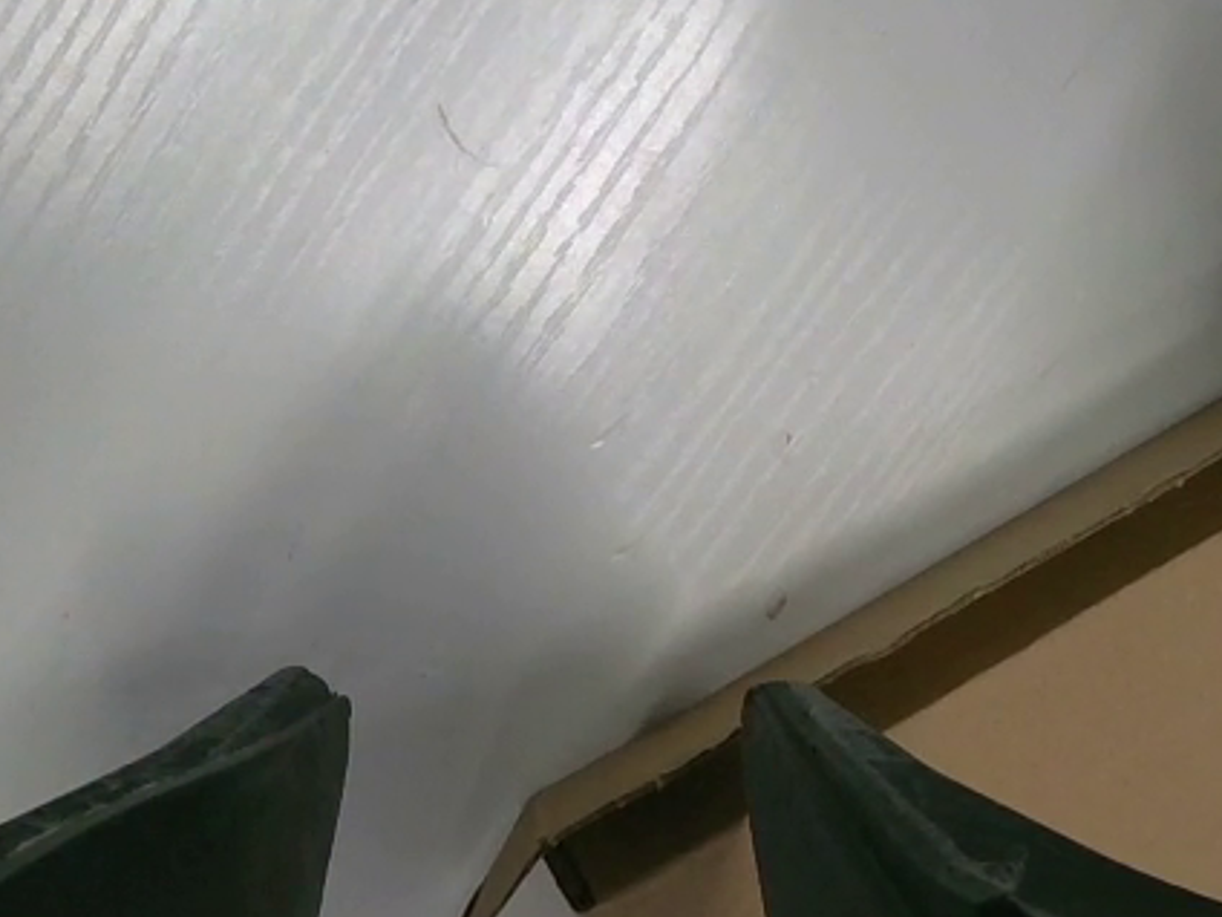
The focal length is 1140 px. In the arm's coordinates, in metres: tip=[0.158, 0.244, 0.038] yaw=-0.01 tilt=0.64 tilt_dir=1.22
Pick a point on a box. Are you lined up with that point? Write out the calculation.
Box: pixel (1209, 661)
Where the gripper would land if lowered vertically: (498, 629)
Offset right in the image ≈ 0.103 m
Offset up in the image ≈ -0.003 m
Image right, in the arm's axes = (cos(yaw), sin(yaw)) = (cos(-0.01), sin(-0.01)) = (1.000, -0.010)
Image up, in the arm's axes = (-sin(yaw), cos(yaw)) = (0.010, 1.000)
Move = offset right * image right + offset up * image up = 0.103 * (1.000, -0.010) + (-0.003) * (0.010, 1.000) = (0.103, -0.004) m
New position = tip + move = (0.158, 0.244) + (0.103, -0.004) = (0.261, 0.240) m
Distance to move = sqrt(0.103^2 + (-0.004)^2) = 0.103 m
Lined up (within 0.02 m)? 0.103 >= 0.02, so no
